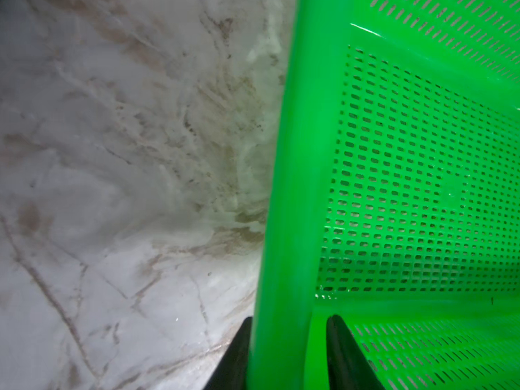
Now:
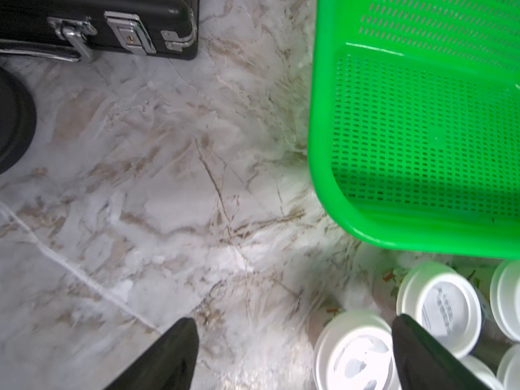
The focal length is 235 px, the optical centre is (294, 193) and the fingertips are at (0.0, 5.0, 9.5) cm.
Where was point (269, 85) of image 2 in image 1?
[186, 95]
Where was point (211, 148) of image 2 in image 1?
[46, 234]
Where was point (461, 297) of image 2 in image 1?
out of view
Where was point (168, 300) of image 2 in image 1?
out of view
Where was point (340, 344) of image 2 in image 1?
out of view
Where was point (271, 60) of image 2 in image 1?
[191, 39]
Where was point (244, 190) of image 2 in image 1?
[129, 312]
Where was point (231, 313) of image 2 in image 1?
out of view
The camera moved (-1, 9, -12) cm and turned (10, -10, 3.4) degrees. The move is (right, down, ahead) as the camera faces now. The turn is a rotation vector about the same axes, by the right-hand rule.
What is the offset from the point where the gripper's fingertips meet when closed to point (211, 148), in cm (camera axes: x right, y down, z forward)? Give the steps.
In image 1: (46, 234)
Lens distortion: small
With the camera's turn undone = (46, 234) rotated by (-10, 10, -3.4) degrees = (114, 281)
Shift in y = 281 - 148 = 133 px
Pixels from centre = 281 - 193 = 88 px
Depth = (focal length * move down - pixels from centre * move ahead) / shift = (235 * 9 - 88 * (-12)) / 133 = (2115 - (-1056)) / 133 = 3171 / 133 = 23.8 cm
Right of the camera ≈ -8.4 cm
Down from the camera ≈ -4.3 cm
Offset = (right, down, depth) - fingertips = (-8.4, -4.3, 23.8) - (0.0, 5.0, 9.5) = (-8.4, -9.3, 14.3) cm
Is that point where the fingertips would close? no
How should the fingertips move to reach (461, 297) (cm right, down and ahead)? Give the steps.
In image 1: out of view, so can't triangulate
Depth by eye ≈ 19.9 cm
Right of the camera ≈ 14.3 cm
Down from the camera ≈ 8.3 cm
Offset = (right, down, depth) - fingertips = (14.3, 8.3, 19.9) - (0.0, 5.0, 9.5) = (14.3, 3.3, 10.4) cm
Is that point where the fingertips would close? no
